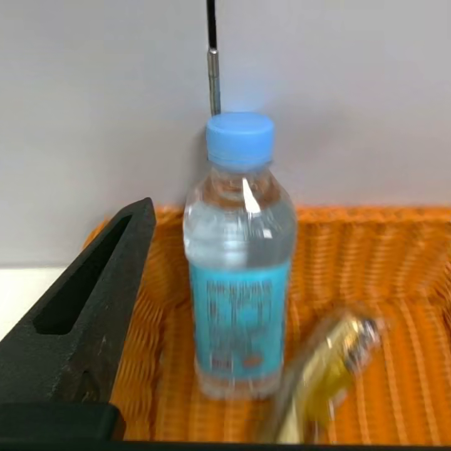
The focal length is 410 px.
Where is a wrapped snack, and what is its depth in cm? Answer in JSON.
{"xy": [327, 369], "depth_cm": 27.1}
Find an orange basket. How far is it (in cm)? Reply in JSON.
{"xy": [414, 264], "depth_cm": 31.4}
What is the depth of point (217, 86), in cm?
22.6
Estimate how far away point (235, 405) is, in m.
0.28
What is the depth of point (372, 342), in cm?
29.0
